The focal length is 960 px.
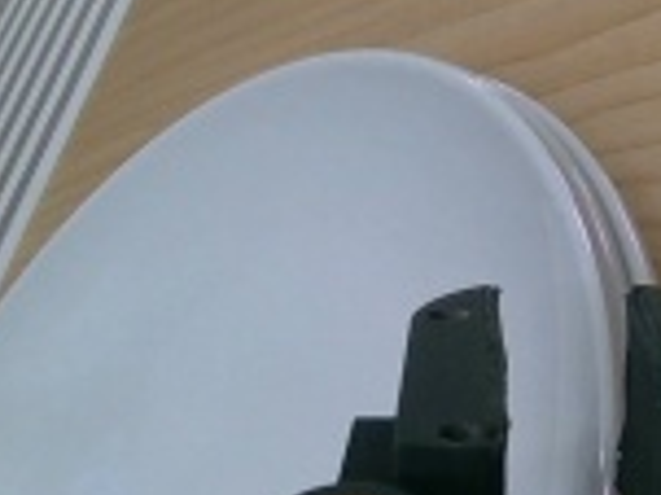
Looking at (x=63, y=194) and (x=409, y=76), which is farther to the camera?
(x=63, y=194)

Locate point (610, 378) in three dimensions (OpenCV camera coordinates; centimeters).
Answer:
(3.2, 1.5, 10.4)

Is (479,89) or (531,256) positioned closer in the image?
(531,256)

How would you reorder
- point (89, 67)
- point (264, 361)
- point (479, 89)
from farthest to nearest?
point (89, 67)
point (264, 361)
point (479, 89)

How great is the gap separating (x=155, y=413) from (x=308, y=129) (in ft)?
0.24

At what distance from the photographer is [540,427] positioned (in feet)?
0.40

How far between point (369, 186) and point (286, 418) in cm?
4.9

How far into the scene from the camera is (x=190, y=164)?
0.22m

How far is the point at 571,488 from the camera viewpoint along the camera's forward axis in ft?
0.33

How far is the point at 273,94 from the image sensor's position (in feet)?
0.68

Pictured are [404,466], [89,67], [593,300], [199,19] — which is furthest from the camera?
[89,67]

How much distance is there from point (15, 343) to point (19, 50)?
272 millimetres

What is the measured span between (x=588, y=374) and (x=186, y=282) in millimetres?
130

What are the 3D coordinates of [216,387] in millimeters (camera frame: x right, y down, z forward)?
(-24, 30, 210)

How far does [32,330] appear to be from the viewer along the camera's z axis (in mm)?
241

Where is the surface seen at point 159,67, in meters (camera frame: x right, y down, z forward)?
(-0.057, -0.061, 0.347)

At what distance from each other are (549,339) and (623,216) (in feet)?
0.07

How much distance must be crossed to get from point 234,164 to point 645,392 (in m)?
0.14

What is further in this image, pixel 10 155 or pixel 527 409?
pixel 10 155

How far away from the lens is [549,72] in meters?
0.20

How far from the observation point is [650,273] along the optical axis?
4.79 inches

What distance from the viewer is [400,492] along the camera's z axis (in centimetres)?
7.0

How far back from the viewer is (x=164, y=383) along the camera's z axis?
0.22m
